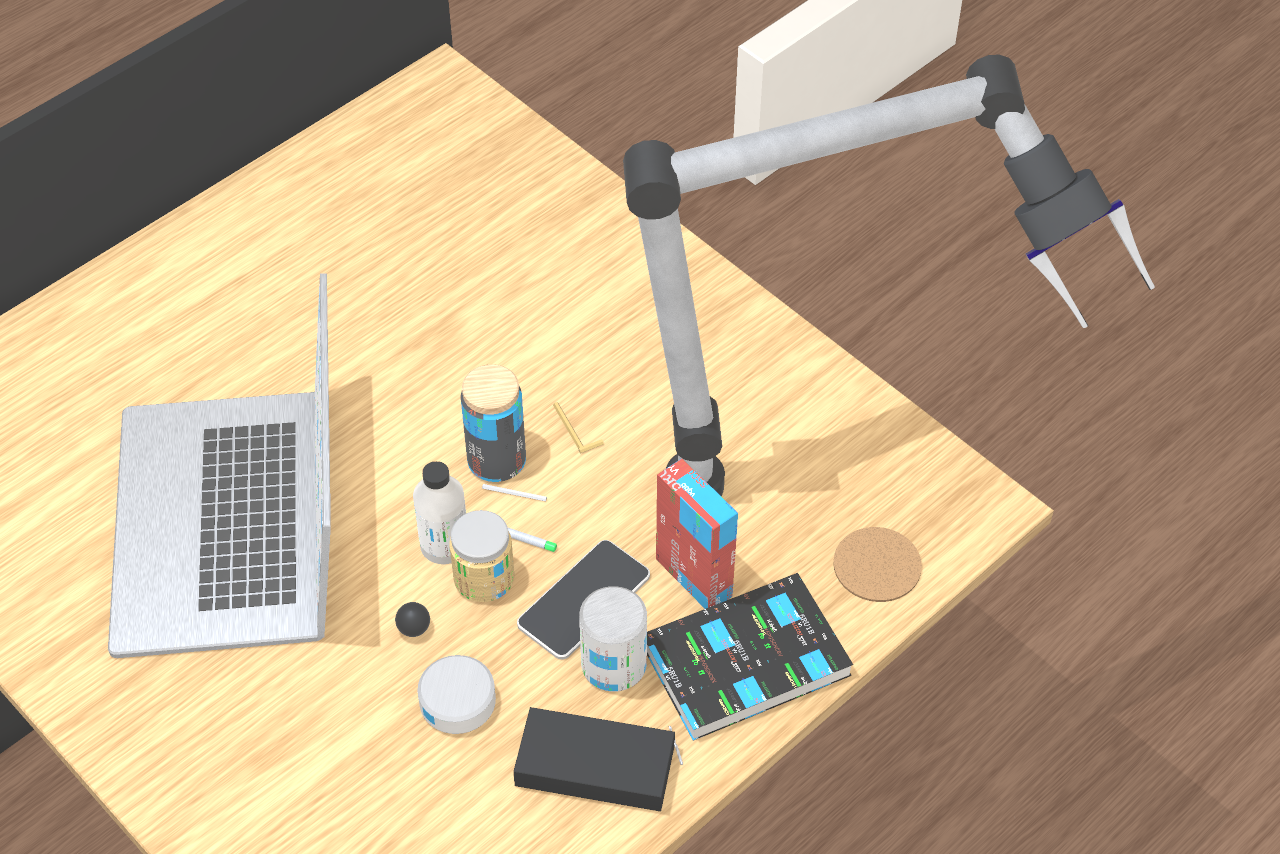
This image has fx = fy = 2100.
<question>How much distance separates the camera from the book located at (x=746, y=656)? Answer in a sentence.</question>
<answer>The book located at (x=746, y=656) lies at roughly 2.4 m from the camera.</answer>
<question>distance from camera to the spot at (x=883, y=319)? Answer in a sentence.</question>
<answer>From the look of it, the spot at (x=883, y=319) is 3.8 m from the camera.</answer>
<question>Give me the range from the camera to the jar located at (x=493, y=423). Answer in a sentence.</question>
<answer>From where the picture was taken, the jar located at (x=493, y=423) is about 2.4 m away.</answer>
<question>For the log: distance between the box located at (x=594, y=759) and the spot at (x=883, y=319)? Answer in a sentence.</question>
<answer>As the crow flies, the box located at (x=594, y=759) to the spot at (x=883, y=319) is 1.7 m.</answer>
